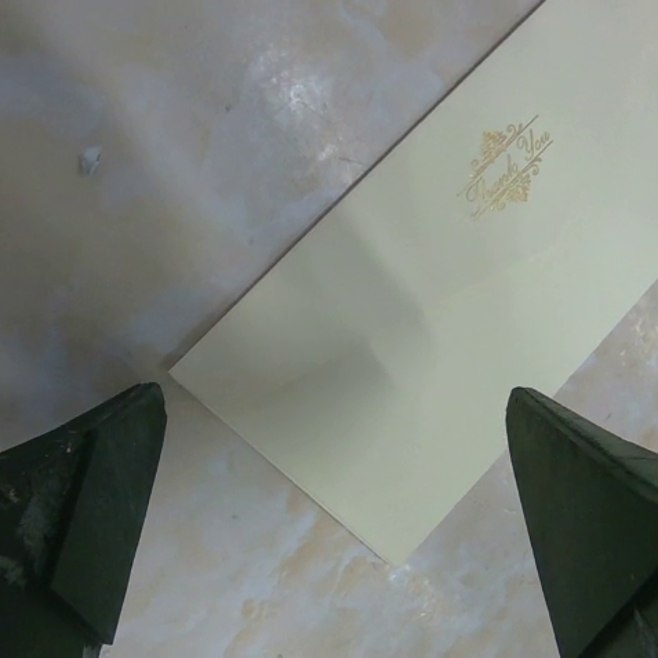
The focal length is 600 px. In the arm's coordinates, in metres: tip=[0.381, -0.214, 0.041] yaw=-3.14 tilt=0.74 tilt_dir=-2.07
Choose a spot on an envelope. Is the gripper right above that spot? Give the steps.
Envelope: pixel (461, 279)
Going straight down, the gripper lands at: (300, 379)
Gap right in the picture ~ 0.053 m
Gap up in the picture ~ 0.026 m
Picture right, in the arm's axes = (cos(yaw), sin(yaw)) = (cos(-3.14), sin(-3.14)) = (-1.000, -0.002)
Picture up, in the arm's axes = (-sin(yaw), cos(yaw)) = (0.002, -1.000)
Move = gap right * picture right + gap up * picture up = 0.053 * (-1.000, -0.002) + 0.026 * (0.002, -1.000) = (-0.053, -0.026) m
Target = tip + move = (0.381, -0.214) + (-0.053, -0.026) = (0.328, -0.240) m
Length of the move = sqrt((-0.053)**2 + (-0.026)**2) = 0.059 m
Lined up (within 0.02 m)? 0.059 >= 0.02, so no
